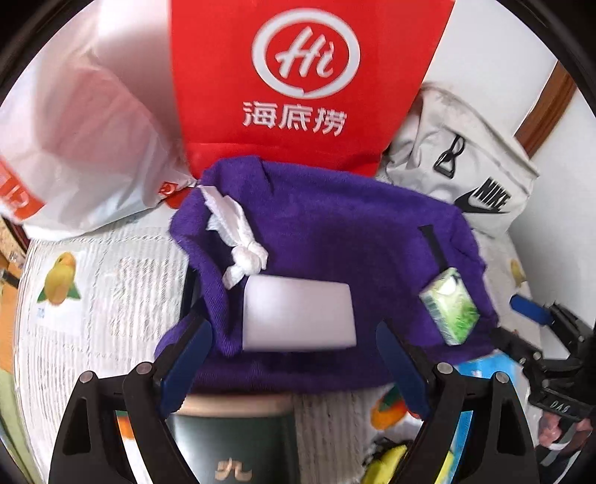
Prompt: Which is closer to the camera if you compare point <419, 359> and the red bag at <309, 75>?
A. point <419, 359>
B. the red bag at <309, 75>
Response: A

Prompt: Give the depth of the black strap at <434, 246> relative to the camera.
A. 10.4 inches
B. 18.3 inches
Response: A

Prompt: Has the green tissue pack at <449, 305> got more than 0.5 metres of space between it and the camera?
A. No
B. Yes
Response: A

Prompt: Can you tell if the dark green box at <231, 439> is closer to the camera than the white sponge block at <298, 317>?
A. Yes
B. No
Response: A

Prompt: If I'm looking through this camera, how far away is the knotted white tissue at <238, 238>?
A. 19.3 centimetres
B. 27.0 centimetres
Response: A

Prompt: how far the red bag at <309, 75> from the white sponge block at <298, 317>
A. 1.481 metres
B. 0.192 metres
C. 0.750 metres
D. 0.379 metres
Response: B

